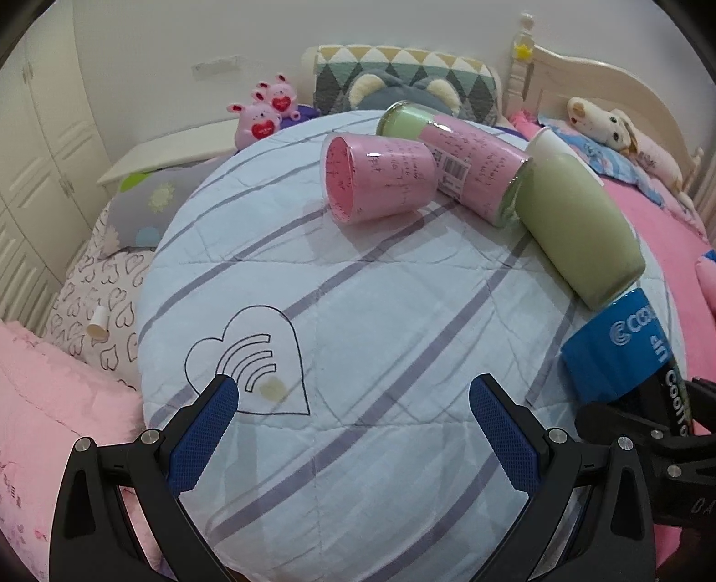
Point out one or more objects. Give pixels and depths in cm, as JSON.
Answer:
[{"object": "round cushion", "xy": [358, 361], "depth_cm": 13.5}]

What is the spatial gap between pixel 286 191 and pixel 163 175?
0.94 meters

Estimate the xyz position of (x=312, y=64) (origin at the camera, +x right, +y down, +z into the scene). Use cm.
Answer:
(-15.7, -80.9, 75.1)

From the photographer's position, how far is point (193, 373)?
126 millimetres

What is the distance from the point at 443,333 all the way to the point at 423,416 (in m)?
0.05

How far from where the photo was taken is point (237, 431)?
0.362 feet

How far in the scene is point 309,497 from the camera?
0.10m

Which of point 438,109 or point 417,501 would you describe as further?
point 438,109

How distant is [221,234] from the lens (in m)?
0.19

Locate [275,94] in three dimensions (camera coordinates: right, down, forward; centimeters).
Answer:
(-23.9, -58.5, 65.7)

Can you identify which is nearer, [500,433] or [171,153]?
[500,433]

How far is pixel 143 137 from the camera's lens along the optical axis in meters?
1.07

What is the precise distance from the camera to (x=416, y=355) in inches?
5.42

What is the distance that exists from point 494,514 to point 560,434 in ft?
0.20

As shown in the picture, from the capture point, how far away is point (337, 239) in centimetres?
18.9

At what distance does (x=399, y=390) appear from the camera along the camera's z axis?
0.13 meters

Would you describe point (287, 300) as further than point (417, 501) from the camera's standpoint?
Yes

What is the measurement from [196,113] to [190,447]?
1.53 meters
